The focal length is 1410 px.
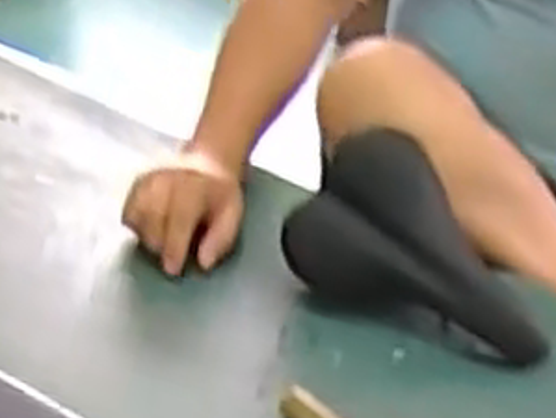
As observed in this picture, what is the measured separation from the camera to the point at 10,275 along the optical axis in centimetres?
129.3

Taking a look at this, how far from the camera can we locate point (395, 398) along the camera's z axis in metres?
1.197

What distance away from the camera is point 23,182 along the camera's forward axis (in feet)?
4.607

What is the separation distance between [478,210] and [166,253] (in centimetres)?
28.9

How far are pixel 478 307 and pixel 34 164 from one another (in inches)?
18.76

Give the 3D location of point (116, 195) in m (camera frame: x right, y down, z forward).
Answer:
(-0.158, -0.012, 1.406)

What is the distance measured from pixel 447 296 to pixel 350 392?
0.129 meters

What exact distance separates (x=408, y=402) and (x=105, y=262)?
318 mm

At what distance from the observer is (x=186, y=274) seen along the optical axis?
1.326 meters

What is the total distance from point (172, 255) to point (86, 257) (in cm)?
8.1

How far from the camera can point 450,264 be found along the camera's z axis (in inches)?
49.29

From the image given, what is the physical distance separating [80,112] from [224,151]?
204mm

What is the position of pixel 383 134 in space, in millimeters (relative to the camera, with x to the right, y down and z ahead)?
(95, -67, 1259)

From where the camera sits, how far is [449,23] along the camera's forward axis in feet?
5.223

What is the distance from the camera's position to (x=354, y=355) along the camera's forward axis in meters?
1.230

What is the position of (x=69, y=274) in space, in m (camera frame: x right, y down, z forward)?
(-0.188, 0.060, 1.301)

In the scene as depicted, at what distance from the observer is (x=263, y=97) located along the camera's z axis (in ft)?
4.676

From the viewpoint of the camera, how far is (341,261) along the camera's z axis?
1264 mm
